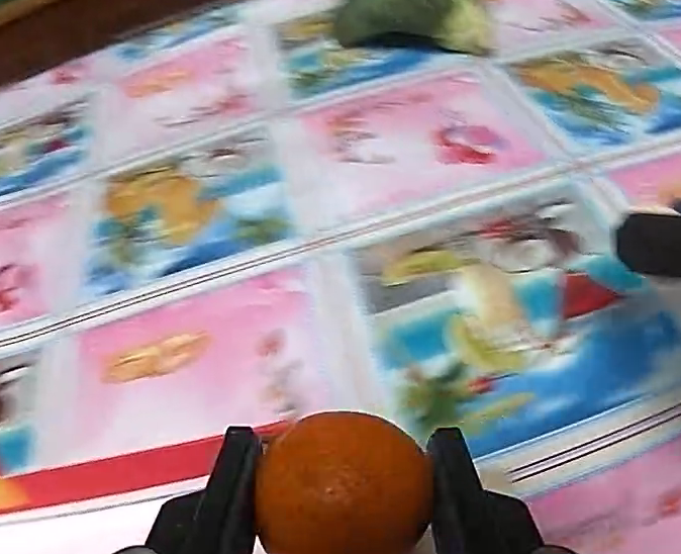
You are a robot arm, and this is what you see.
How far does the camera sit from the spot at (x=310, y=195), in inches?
14 in

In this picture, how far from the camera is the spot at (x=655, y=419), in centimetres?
21 cm

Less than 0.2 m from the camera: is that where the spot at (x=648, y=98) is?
no

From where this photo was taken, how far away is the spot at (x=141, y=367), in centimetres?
28 cm

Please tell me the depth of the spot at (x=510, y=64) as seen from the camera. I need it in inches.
16 in

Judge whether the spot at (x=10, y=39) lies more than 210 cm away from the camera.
no

